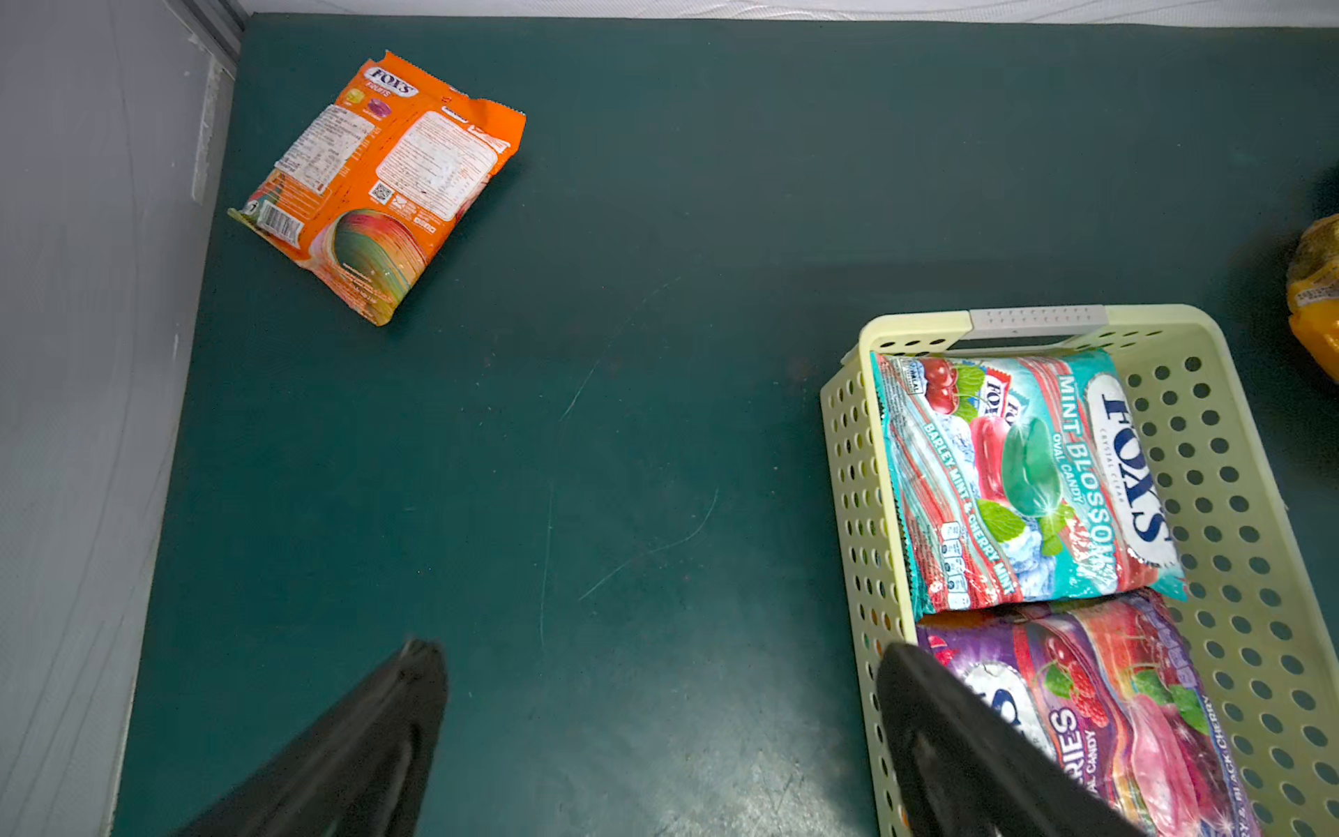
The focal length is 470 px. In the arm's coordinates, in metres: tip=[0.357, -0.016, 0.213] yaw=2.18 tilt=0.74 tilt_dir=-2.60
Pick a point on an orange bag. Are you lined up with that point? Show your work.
Orange bag: at (360, 201)
Going straight down, the gripper lands at: (642, 585)
Gap right in the picture ≈ -0.194 m
Gap up in the picture ≈ 0.230 m
Picture right, in the arm's axes = (cos(yaw), sin(yaw)) = (cos(2.18), sin(2.18)) = (-0.572, 0.820)
Picture up, in the arm's axes = (-sin(yaw), cos(yaw)) = (-0.820, -0.572)
Move = gap right · picture right + gap up · picture up = -0.194 · (-0.572, 0.820) + 0.230 · (-0.820, -0.572) = (-0.078, -0.291) m
New position = tip + move = (0.357, -0.016) + (-0.078, -0.291) = (0.279, -0.307) m
Distance to move = √((-0.078)² + (-0.291)²) = 0.301 m
Lined up (within 0.02 m)? 0.301 ≥ 0.02, so no
